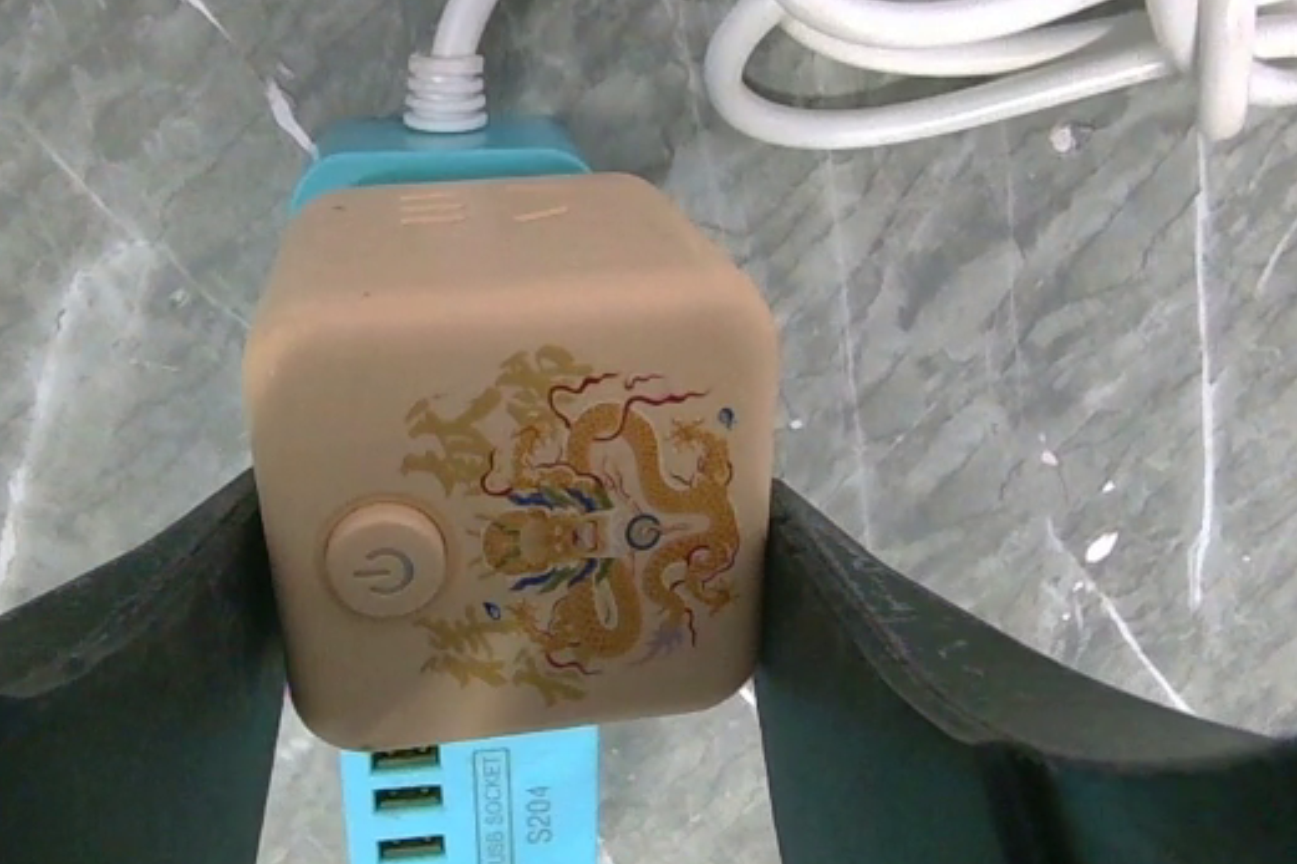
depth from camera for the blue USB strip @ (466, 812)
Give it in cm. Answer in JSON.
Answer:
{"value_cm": 20.5}
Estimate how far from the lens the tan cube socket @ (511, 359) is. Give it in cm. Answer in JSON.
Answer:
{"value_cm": 11.0}
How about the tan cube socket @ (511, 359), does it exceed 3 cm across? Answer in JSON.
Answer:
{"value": true}
